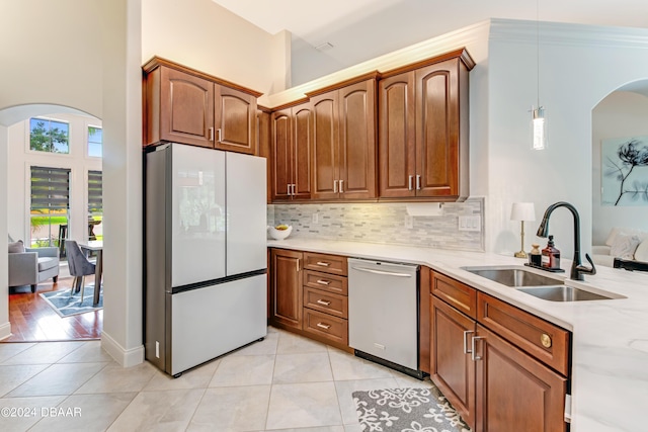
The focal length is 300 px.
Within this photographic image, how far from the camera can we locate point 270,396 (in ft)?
6.74

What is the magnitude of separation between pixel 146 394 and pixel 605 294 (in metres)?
2.72

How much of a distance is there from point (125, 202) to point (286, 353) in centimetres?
186

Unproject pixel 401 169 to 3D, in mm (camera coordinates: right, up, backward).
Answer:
(663, 399, -2570)

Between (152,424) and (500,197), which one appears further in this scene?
(500,197)

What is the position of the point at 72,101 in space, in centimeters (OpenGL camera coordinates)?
(-236, 107, -282)

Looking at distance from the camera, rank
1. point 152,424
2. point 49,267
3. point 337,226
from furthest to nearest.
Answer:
point 49,267 → point 337,226 → point 152,424

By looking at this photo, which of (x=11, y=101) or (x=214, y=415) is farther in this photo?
(x=11, y=101)

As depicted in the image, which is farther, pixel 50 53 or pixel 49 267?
pixel 49 267

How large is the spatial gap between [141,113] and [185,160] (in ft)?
2.11

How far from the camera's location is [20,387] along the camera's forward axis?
2160 mm

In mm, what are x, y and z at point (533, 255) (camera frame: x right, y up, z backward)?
(1309, -247, -1881)

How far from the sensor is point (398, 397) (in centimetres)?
203

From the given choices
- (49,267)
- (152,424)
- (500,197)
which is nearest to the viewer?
(152,424)

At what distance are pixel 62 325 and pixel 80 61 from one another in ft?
9.14

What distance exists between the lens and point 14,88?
9.35 feet

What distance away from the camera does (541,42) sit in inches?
95.9

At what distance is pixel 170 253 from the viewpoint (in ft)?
7.32

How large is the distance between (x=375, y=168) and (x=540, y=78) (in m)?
1.49

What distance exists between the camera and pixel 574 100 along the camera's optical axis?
96.7 inches

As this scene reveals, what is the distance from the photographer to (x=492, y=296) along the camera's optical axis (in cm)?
144

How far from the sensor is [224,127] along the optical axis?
2715mm

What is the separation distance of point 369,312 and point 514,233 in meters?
1.35
